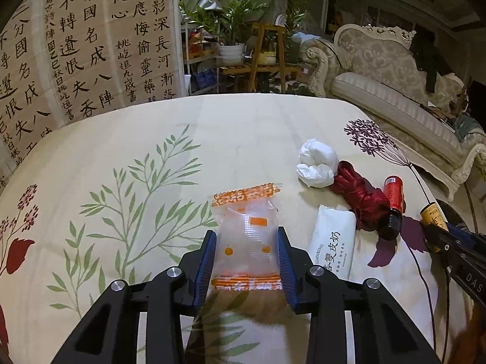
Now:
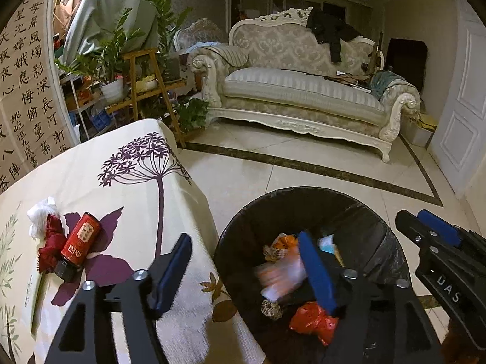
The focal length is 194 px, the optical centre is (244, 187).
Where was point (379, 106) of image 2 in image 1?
[459, 147]
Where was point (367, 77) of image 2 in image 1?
[453, 116]
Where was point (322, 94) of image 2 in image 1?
[417, 121]
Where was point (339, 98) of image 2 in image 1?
[429, 129]
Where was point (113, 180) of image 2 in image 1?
[374, 152]
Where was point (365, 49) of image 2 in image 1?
[455, 87]
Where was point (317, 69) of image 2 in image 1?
[411, 93]
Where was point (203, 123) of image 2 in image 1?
hidden
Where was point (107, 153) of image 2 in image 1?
[338, 120]
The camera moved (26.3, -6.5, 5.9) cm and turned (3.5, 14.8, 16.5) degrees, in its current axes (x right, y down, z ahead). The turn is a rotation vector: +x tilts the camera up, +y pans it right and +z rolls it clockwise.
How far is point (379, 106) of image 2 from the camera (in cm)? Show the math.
In image 1: (459, 147)
Lens distortion: too large to triangulate
Depth by eye ≈ 107.9 cm
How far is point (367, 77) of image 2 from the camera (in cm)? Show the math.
In image 1: (453, 116)
Lens distortion: too large to triangulate
Depth by eye ≈ 125.9 cm
